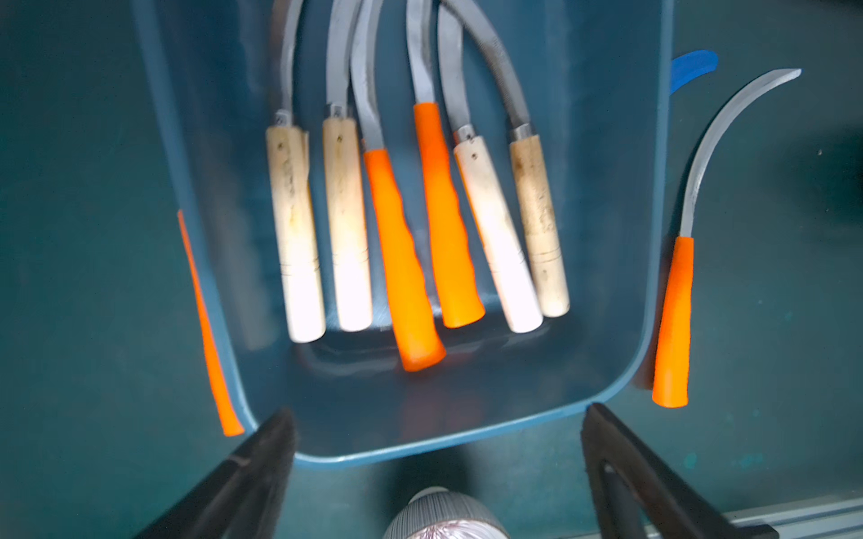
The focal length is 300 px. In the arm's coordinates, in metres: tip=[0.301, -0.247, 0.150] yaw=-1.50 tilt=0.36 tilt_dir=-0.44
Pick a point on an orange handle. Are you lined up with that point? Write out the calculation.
Orange handle: pixel (420, 346)
Where the gripper would land: (397, 314)
Error right in the image: about 0.015 m
Error up in the image: about -0.022 m
Image right, in the arm's axes = (cos(yaw), sin(yaw)) = (cos(-1.50), sin(-1.50)) = (0.071, -0.997)
Image up, in the arm's axes = (-sin(yaw), cos(yaw)) = (0.997, 0.071)
Move = error right * image right + error up * image up = 0.015 * (0.071, -0.997) + (-0.022) * (0.997, 0.071) = (-0.021, -0.017) m
Target = tip + move = (0.301, -0.247) + (-0.021, -0.017) = (0.280, -0.264) m
Distance to move = sqrt((-0.021)^2 + (-0.017)^2) = 0.027 m
Lined up (within 0.02 m)? 0.027 >= 0.02, so no
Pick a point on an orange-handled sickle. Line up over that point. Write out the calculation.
Orange-handled sickle: pixel (463, 307)
Where the gripper would land: (397, 314)
Error right in the image: about 0.047 m
Error up in the image: about 0.002 m
Image right, in the arm's axes = (cos(yaw), sin(yaw)) = (cos(-1.50), sin(-1.50)) = (0.071, -0.997)
Image up, in the arm's axes = (-sin(yaw), cos(yaw)) = (0.997, 0.071)
Move = error right * image right + error up * image up = 0.047 * (0.071, -0.997) + 0.002 * (0.997, 0.071) = (0.005, -0.047) m
Target = tip + move = (0.301, -0.247) + (0.005, -0.047) = (0.306, -0.294) m
Distance to move = sqrt(0.005^2 + (-0.047)^2) = 0.047 m
Already lined up (within 0.02 m)? 0.047 >= 0.02, so no
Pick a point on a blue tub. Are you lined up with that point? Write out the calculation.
Blue tub: pixel (589, 49)
Where the gripper would land: (397, 314)
Error right in the image: about 0.117 m
Error up in the image: about 0.156 m
Image right, in the arm's axes = (cos(yaw), sin(yaw)) = (cos(-1.50), sin(-1.50)) = (0.071, -0.997)
Image up, in the arm's axes = (-sin(yaw), cos(yaw)) = (0.997, 0.071)
Move = error right * image right + error up * image up = 0.117 * (0.071, -0.997) + 0.156 * (0.997, 0.071) = (0.164, -0.106) m
Target = tip + move = (0.301, -0.247) + (0.164, -0.106) = (0.465, -0.353) m
Distance to move = sqrt(0.164^2 + (-0.106)^2) = 0.195 m
Lined up (within 0.02 m)? 0.195 >= 0.02, so no
